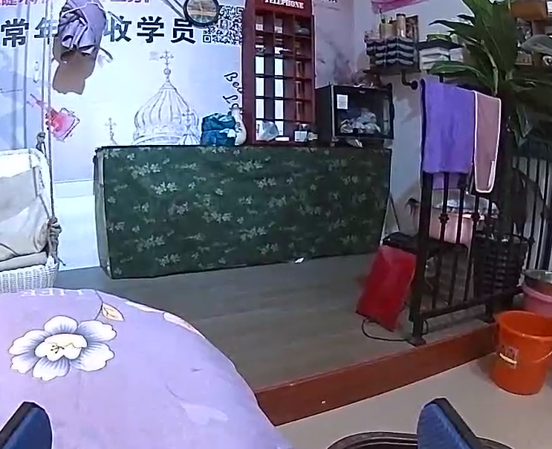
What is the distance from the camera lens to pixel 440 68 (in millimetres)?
2068

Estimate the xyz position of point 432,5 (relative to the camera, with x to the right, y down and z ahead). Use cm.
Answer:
(101.8, -142.2, 259.2)

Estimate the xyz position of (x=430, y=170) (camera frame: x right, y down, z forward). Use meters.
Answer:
(0.522, -0.190, 1.485)

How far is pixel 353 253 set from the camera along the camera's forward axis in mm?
2969

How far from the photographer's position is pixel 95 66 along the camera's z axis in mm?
2498

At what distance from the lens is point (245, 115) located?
9.644 ft

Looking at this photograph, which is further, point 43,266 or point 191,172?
point 191,172

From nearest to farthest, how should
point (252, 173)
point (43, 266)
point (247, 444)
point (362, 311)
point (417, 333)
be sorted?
point (247, 444) → point (43, 266) → point (417, 333) → point (362, 311) → point (252, 173)

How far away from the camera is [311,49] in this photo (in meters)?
3.06

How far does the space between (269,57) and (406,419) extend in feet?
7.87

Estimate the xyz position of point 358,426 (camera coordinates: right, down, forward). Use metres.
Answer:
(0.269, 0.623, 1.321)

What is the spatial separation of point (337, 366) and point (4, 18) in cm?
258.8

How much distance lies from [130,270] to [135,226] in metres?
0.24

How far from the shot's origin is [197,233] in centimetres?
248.5

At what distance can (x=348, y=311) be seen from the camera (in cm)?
196.5

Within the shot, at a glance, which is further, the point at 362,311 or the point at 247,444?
the point at 362,311

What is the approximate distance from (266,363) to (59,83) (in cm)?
203.2

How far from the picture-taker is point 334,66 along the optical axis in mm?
3234

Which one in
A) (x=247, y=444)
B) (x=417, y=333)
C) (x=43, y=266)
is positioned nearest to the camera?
(x=247, y=444)

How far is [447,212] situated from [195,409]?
4.806 ft

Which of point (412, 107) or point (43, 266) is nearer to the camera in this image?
point (43, 266)

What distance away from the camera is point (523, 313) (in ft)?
5.27

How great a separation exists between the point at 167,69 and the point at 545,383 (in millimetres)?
2641
